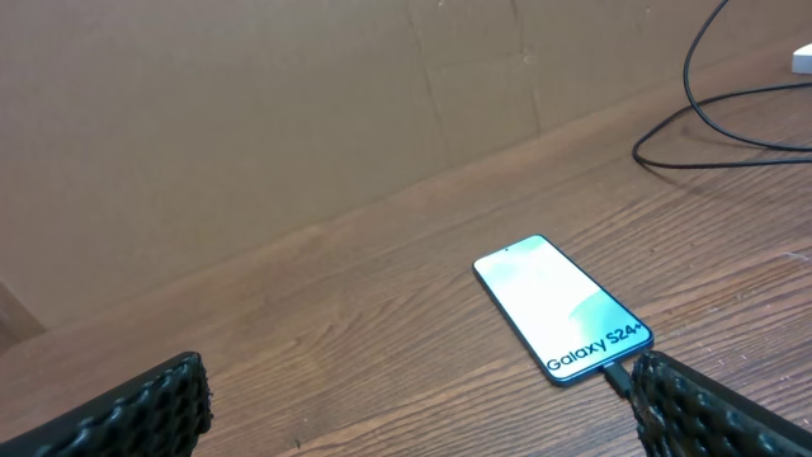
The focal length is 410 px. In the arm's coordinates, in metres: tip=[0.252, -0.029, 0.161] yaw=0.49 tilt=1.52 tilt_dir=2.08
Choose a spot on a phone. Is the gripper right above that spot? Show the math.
Phone: at (579, 330)
Going straight down, the gripper lands: below the image
Gap right in the image ≈ 0.077 m
Gap up in the image ≈ 0.153 m
Image right, in the arm's axes = (cos(yaw), sin(yaw)) = (cos(0.49), sin(0.49)) = (0.882, 0.471)
Image up, in the arm's axes = (-sin(yaw), cos(yaw)) = (-0.471, 0.882)
Move = gap right · image right + gap up · image up = 0.077 · (0.882, 0.471) + 0.153 · (-0.471, 0.882) = (-0.004, 0.171) m
Target = tip + move = (0.252, -0.029) + (-0.004, 0.171) = (0.248, 0.142) m
Length of the move = √((-0.004)² + 0.171²) = 0.171 m
Lined up (within 0.02 m)? 0.171 ≥ 0.02, so no
